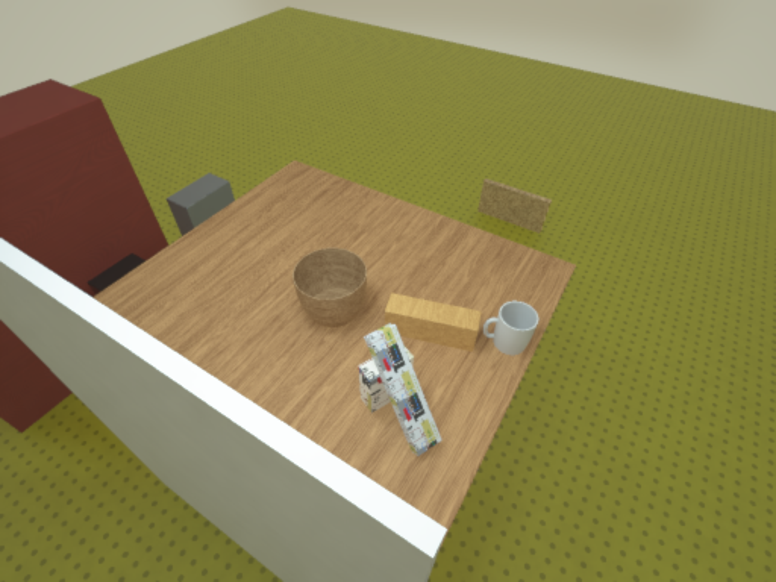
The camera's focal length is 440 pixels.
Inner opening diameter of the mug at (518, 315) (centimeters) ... 8 centimetres
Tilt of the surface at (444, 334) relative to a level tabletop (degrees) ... 90°
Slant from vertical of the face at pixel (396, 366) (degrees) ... 42°
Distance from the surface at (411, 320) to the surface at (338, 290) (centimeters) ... 24 centimetres
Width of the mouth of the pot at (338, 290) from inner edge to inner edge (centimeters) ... 16 centimetres
